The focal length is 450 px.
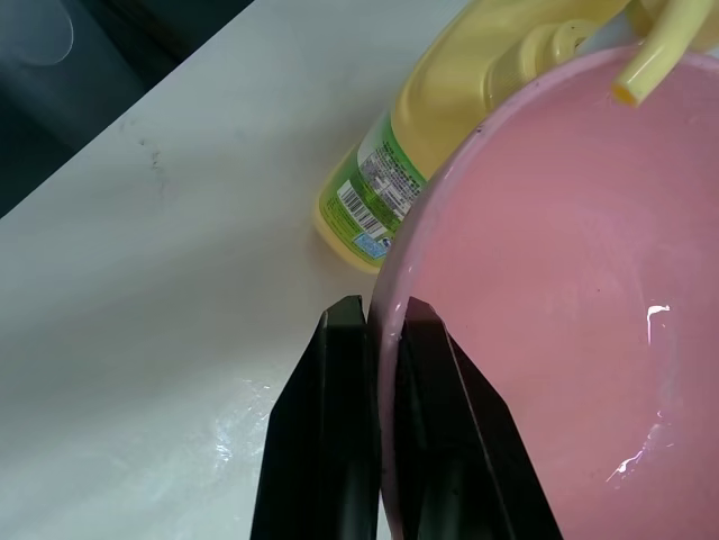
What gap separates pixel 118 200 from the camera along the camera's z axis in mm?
240

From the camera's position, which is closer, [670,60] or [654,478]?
[670,60]

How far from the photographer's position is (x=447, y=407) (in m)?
0.063

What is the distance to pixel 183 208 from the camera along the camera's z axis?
253mm

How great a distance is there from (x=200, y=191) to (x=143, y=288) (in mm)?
64

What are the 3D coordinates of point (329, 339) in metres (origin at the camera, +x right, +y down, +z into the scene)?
(-0.004, 0.011, 0.071)

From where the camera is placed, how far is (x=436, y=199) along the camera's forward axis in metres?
0.075

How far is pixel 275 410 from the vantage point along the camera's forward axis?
0.214 ft

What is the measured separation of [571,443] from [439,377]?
105 millimetres

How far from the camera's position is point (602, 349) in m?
0.148

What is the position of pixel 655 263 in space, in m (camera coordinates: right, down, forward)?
(0.101, -0.002, 0.147)

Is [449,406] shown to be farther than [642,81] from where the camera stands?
No

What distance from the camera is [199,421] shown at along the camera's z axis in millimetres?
236

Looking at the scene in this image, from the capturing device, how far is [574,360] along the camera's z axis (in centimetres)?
14.5

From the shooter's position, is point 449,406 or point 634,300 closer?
point 449,406

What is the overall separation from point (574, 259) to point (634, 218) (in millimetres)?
24

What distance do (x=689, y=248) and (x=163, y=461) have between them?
0.250m

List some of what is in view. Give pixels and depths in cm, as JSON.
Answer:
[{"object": "bowl", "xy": [585, 293], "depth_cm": 14.3}]
